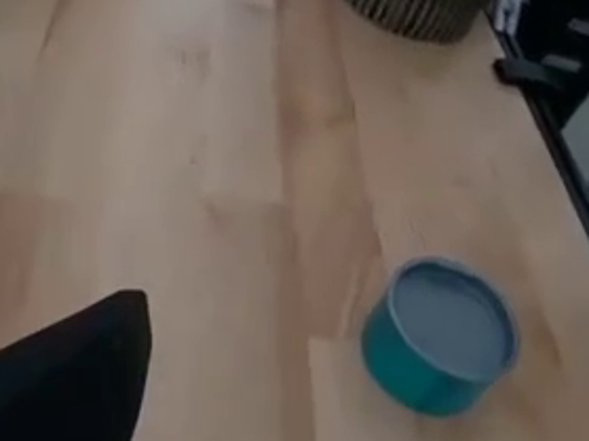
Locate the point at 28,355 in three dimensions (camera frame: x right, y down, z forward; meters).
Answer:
(-0.031, 0.016, 0.083)

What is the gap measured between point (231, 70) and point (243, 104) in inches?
1.18

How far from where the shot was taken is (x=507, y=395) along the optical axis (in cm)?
31.4

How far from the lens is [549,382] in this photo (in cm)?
32.6

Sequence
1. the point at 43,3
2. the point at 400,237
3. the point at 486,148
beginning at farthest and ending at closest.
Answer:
the point at 486,148 > the point at 43,3 > the point at 400,237

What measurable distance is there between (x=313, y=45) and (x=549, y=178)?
0.181 meters

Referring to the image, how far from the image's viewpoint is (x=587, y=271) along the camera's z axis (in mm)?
391

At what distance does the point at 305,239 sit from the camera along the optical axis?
34.0 centimetres

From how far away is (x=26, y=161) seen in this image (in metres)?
0.320

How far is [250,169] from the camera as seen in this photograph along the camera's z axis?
0.360m

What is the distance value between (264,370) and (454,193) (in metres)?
0.175

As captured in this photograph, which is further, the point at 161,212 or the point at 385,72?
the point at 385,72

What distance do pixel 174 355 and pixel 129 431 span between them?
181mm

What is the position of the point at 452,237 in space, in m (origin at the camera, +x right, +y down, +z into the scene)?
(0.088, 0.009, 0.374)

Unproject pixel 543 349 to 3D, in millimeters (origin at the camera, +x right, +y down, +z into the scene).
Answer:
(127, 65, 340)

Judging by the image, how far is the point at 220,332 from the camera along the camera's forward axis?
291mm

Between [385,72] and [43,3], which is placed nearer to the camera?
[43,3]

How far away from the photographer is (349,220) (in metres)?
0.358

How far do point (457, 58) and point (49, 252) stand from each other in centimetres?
33.9

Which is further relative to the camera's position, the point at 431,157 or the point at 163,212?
the point at 431,157

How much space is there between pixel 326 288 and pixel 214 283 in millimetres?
53

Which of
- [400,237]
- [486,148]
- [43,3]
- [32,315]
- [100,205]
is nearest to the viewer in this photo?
[32,315]

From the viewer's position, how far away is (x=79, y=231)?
30.4 centimetres
